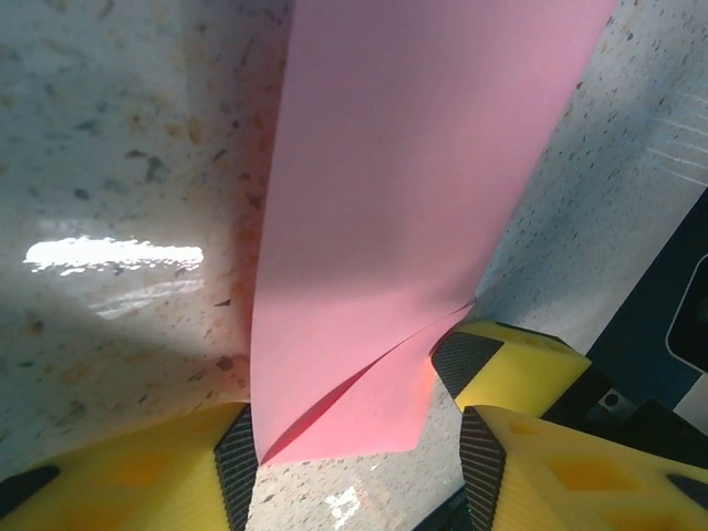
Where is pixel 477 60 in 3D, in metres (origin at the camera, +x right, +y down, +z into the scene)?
(0.025, -0.042, 0.087)

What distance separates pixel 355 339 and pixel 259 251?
0.05 meters

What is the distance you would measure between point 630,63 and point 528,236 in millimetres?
67

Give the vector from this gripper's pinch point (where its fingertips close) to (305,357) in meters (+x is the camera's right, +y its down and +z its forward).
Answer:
(-0.013, -0.012, 0.010)

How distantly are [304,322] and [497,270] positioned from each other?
3.82 inches

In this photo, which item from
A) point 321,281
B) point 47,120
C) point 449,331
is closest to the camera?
point 47,120

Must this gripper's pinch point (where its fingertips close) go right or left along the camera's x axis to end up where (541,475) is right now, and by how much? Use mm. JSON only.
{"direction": "right", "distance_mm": 26}

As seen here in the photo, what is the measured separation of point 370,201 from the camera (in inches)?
3.47

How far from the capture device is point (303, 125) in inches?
2.70

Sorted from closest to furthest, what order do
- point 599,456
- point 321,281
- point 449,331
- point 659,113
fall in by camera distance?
point 599,456 < point 321,281 < point 449,331 < point 659,113

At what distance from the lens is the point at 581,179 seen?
0.574 feet

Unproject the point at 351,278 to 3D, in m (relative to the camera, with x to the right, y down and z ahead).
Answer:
(-0.001, 0.003, 0.097)

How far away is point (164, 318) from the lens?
2.79 inches

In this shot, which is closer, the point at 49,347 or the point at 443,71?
the point at 49,347

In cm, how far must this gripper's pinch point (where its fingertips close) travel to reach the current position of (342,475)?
9.5

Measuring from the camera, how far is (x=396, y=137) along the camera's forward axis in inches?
3.28

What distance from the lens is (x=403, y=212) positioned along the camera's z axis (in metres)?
0.10

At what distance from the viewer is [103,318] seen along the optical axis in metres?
0.06

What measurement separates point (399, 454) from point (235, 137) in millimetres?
193

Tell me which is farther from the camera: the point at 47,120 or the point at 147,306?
the point at 147,306

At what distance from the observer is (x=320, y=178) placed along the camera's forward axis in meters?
0.08

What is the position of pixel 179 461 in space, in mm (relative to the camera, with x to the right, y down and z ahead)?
(-26, 30, 65)

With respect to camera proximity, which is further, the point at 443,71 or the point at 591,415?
the point at 591,415

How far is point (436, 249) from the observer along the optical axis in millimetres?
118

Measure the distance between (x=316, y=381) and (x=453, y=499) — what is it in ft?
1.27

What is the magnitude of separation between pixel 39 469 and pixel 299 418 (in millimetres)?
65

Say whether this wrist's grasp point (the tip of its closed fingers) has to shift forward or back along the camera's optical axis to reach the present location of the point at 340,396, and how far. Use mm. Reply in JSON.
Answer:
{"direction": "forward", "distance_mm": 35}
